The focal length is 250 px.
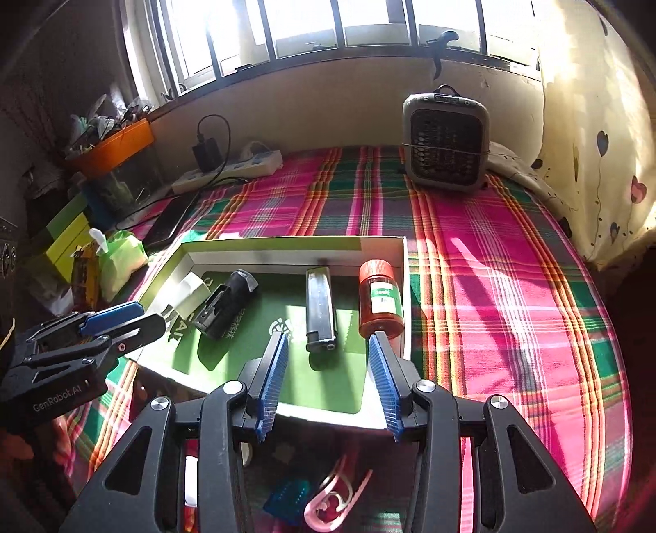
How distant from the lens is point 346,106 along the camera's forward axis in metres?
0.411

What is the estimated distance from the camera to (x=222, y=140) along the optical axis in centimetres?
48.6

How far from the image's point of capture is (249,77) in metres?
0.388

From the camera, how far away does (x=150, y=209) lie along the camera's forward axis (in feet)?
1.524

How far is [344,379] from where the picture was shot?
16.0cm

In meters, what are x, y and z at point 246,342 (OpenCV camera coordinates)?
(-0.064, 0.054, 0.191)

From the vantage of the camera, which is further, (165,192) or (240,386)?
(165,192)

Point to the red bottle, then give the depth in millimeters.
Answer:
[381, 299], 162 millimeters

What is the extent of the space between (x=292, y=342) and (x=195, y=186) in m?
0.432

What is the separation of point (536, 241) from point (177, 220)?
0.511m

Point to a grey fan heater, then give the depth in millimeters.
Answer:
[445,144], 263 millimeters

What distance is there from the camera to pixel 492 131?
0.361 meters

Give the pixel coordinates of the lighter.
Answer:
(320, 308)

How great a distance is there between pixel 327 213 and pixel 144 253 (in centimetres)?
26.5

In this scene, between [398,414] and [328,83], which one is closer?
[398,414]

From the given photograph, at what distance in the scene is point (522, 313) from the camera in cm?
16.5

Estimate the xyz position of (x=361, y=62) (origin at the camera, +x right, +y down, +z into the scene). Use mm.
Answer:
(65, -392, 338)

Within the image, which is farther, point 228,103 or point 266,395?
point 228,103

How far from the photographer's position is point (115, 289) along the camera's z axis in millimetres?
262

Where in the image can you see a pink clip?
(332, 500)

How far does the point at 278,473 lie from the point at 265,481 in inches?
0.70
